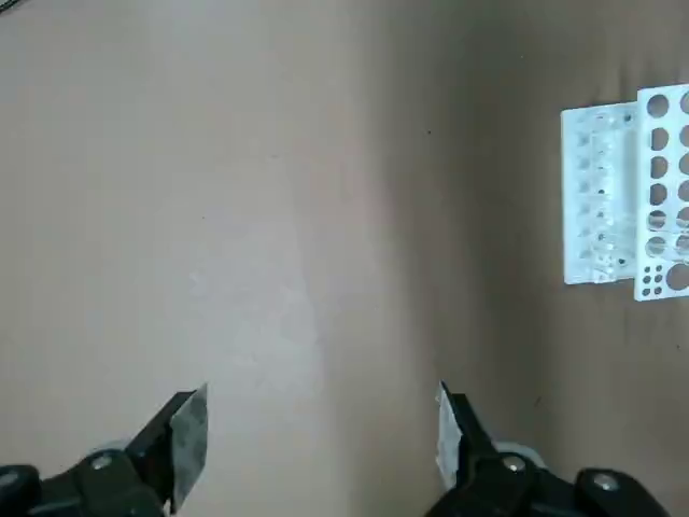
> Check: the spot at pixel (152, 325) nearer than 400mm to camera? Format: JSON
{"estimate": false}
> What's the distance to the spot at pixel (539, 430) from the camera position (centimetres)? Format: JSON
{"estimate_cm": 58.7}
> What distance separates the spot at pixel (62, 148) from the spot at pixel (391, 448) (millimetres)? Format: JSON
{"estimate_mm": 583}
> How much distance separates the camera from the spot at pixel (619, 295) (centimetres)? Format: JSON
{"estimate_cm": 55.4}
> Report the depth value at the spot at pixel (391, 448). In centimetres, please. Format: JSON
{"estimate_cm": 58.9}
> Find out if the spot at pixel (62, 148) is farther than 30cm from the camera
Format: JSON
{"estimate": true}
